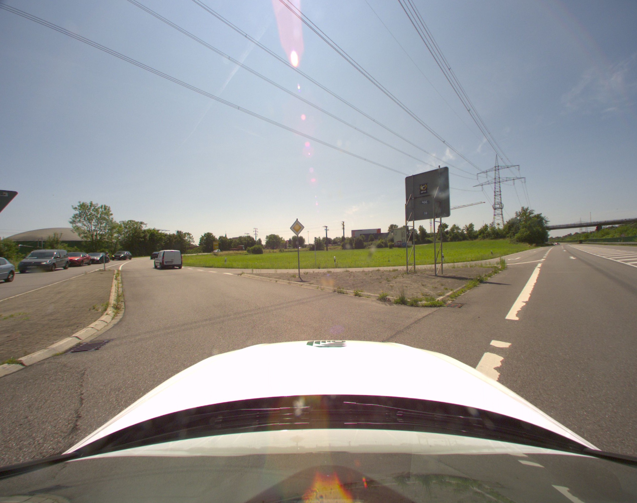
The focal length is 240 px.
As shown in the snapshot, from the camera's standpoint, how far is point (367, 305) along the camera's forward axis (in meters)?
6.53

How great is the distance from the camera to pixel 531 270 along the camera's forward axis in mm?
13029

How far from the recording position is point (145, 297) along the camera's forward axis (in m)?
8.32

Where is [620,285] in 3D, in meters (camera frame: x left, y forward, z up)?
(-9.75, 7.80, -1.14)

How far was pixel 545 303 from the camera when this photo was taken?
233 inches

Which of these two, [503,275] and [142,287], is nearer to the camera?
[142,287]

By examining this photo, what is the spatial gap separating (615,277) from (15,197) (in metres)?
19.6

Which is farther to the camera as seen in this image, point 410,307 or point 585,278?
point 585,278

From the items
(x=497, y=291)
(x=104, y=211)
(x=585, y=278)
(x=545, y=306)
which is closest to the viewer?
(x=545, y=306)

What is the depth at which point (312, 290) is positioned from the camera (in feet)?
29.4

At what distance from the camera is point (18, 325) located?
16.0 ft

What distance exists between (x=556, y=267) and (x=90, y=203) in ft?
207

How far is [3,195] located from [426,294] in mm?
11195

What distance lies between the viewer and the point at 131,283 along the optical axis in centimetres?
1226

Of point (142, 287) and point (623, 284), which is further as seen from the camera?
point (142, 287)

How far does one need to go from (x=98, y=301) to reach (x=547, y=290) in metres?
14.0

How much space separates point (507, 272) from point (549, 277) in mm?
2879

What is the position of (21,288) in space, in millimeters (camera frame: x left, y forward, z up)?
(14221, 11240, -1806)

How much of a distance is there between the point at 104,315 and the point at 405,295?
7.69 metres

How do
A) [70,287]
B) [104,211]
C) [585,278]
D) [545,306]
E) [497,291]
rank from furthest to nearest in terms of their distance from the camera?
1. [104,211]
2. [70,287]
3. [585,278]
4. [497,291]
5. [545,306]

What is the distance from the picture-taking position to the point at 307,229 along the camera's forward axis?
12.5 m

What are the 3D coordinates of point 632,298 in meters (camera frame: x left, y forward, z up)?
(-7.79, 6.00, -1.21)

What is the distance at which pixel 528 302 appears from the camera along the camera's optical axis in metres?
6.16
